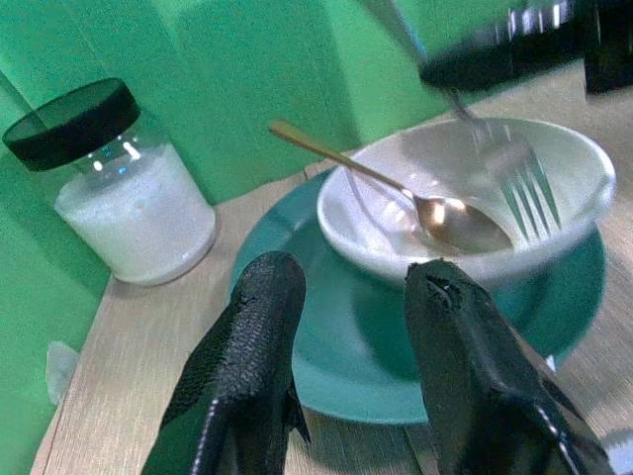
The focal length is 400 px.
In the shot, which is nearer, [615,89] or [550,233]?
[615,89]

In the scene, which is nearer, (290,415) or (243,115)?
(290,415)

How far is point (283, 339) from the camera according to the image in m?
0.07

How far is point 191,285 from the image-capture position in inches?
13.68

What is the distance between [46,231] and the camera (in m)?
0.33

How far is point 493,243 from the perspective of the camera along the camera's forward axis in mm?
236

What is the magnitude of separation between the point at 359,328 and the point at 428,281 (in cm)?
17.3

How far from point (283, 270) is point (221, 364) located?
28 millimetres

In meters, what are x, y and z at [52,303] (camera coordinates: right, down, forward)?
(-0.209, 0.048, 0.315)

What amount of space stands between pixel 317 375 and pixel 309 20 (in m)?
0.29

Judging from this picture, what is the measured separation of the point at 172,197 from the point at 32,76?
0.15m

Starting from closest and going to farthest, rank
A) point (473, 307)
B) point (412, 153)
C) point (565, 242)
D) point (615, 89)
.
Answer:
point (473, 307) → point (615, 89) → point (565, 242) → point (412, 153)

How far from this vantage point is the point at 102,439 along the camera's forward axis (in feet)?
0.86

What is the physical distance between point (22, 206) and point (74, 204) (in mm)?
52

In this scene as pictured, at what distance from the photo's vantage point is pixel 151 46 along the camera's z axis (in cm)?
33.3

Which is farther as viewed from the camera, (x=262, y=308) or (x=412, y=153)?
(x=412, y=153)

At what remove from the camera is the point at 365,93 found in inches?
15.44

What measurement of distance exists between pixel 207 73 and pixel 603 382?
14.11 inches

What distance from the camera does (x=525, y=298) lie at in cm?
22.2

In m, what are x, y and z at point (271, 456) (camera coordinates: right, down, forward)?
(-0.008, 0.036, 0.067)

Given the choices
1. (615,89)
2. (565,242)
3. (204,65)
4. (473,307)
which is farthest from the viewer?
(204,65)

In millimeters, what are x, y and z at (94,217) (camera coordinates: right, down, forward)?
(-173, -19, 309)

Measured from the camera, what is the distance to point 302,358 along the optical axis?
237mm
